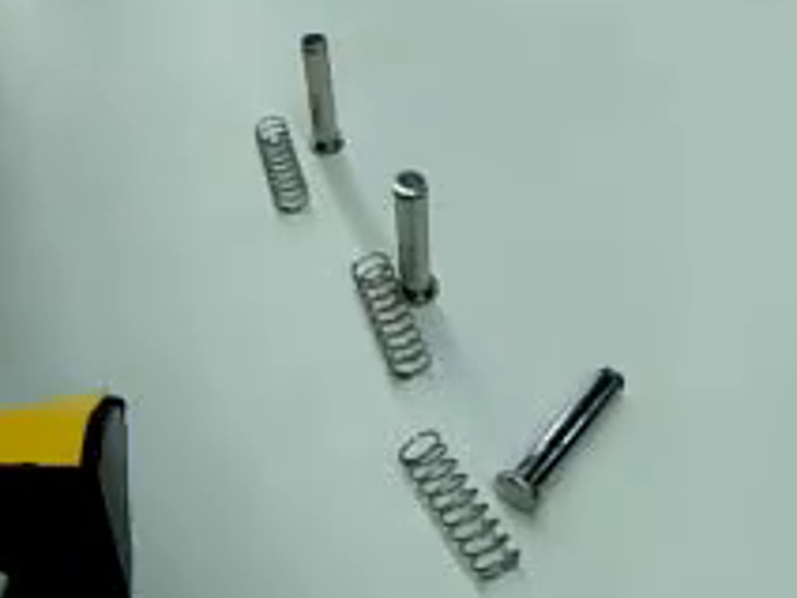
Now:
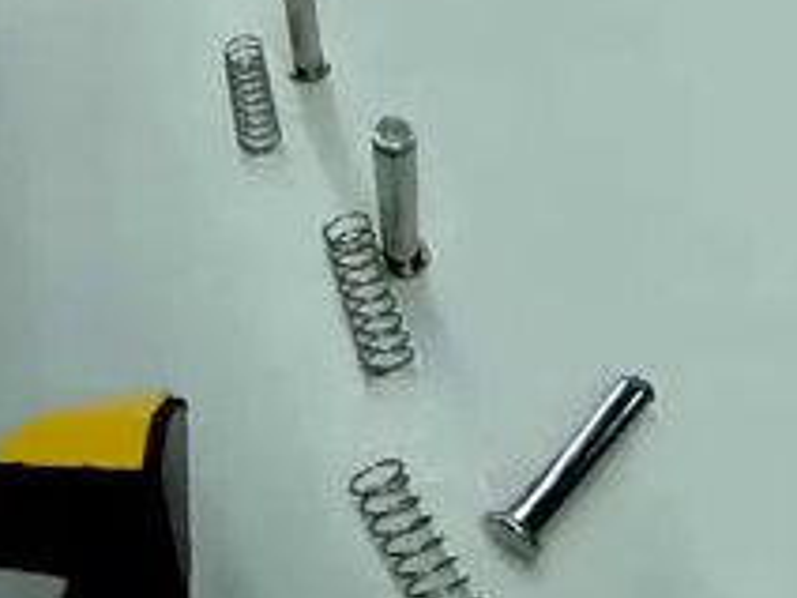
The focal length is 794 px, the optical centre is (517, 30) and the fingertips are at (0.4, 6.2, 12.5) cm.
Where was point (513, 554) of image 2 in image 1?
[517, 509]
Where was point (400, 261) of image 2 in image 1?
[415, 291]
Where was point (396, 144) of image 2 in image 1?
[412, 192]
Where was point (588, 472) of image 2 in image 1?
[574, 444]
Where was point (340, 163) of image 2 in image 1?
[361, 217]
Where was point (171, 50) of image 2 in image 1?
[195, 129]
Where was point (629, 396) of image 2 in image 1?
[604, 385]
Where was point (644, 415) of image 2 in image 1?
[616, 400]
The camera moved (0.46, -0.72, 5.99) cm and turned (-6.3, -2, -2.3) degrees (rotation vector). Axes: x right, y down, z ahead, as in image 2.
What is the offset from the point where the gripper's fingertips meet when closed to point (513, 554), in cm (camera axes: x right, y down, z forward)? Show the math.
Same point in image 1: (517, 509)
Lens distortion: large, but it has little effect on this depth
With the camera's turn undone = (517, 509) rotated by (6.3, 2, 2.3) degrees = (528, 397)
Disparity in y = 397 - 554 = -157 px
Pixels from centre = 397 - 30 = 367 px
Depth = (focal length * move down - pixels from centre * move ahead) / disparity = (794 * (-0.72) - 367 * 5.99) / (-157) = (-571.68 - 2198.33) / (-157) = -2770.01 / (-157) = 17.6 cm
Right of the camera ≈ -0.1 cm
Down from the camera ≈ 13.8 cm
Offset = (right, down, depth) - fingertips = (-0.1, 13.8, 17.6) - (0.4, 6.2, 12.5) = (-0.5, 7.6, 5.1) cm
Between the fingers? no
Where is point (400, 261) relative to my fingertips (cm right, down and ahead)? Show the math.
Same point in image 1: (415, 291)
Lens distortion: small
With the camera's turn undone = (415, 291) rotated by (6.3, 2, 2.3) degrees = (437, 193)
Disparity in y = 193 - 261 = -68 px
Pixels from centre = 193 - 30 = 163 px
Depth = (focal length * move down - pixels from centre * move ahead) / disparity = (794 * (-0.72) - 163 * 5.99) / (-68) = (-571.68 - 976.37) / (-68) = -1548.05 / (-68) = 22.8 cm
Right of the camera ≈ -3.5 cm
Down from the camera ≈ 6.9 cm
Offset = (right, down, depth) - fingertips = (-3.5, 6.9, 22.8) - (0.4, 6.2, 12.5) = (-3.9, 0.7, 10.3) cm
Between the fingers? no
